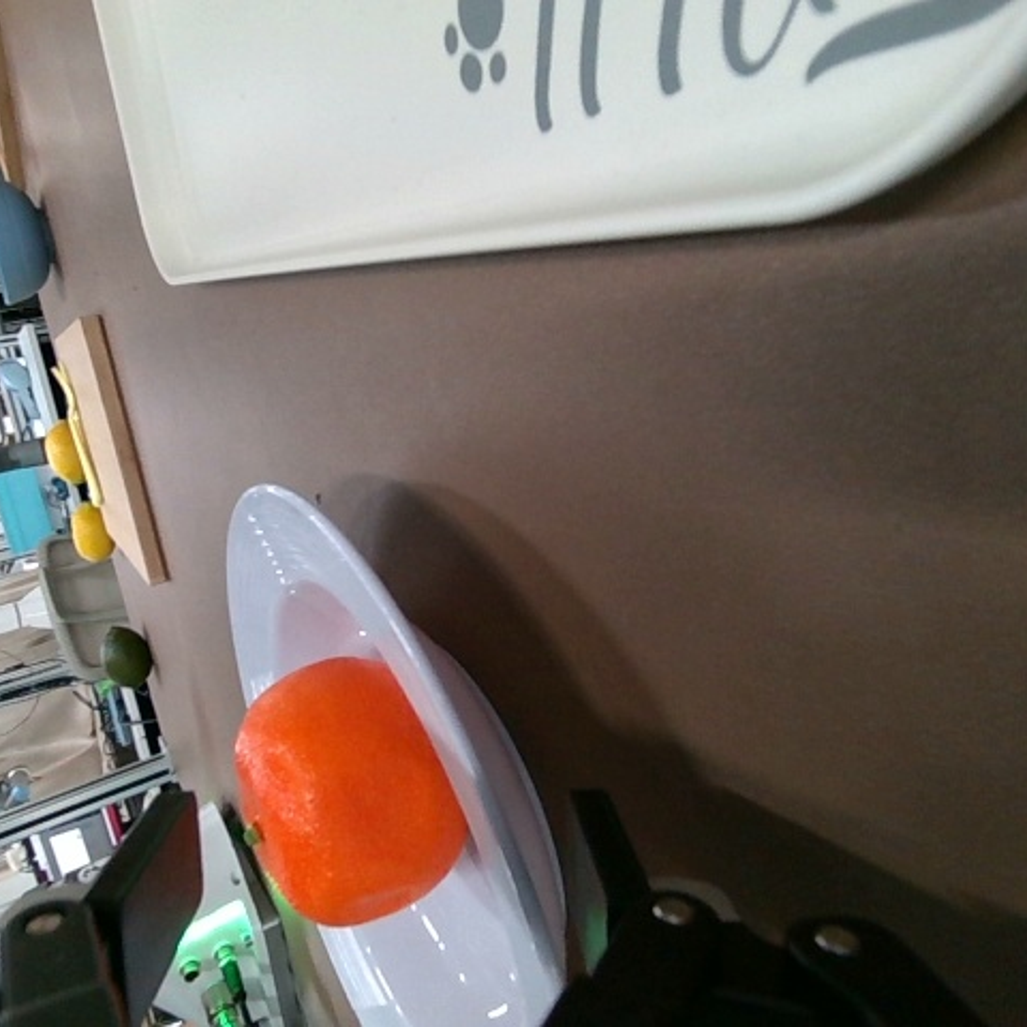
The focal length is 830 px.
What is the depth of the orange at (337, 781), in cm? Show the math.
True size: about 6.8 cm
Endpoints: (288, 673), (397, 912)
Apparent size = sqrt((397 - 288)^2 + (912 - 673)^2) = 263 px
Depth = focal length * true size / apparent size = 830 * 6.8 / 263 = 21.5 cm
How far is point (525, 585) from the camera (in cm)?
18.8
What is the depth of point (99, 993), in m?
0.089
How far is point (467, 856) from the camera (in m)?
0.237
